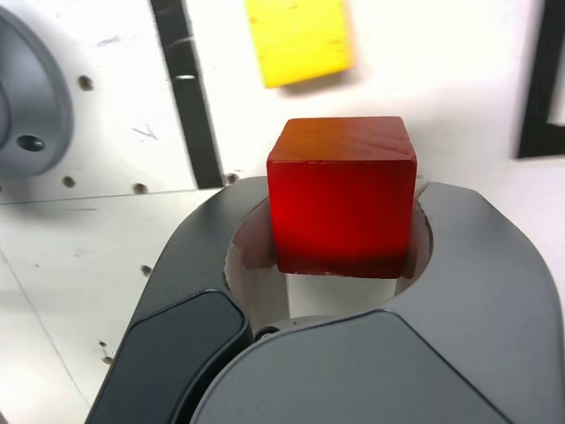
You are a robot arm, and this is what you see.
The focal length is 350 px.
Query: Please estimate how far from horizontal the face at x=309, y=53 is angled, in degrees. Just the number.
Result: 0
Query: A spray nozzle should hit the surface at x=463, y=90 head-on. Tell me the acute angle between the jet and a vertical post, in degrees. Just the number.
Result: 0
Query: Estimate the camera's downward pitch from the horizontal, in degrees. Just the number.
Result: 63
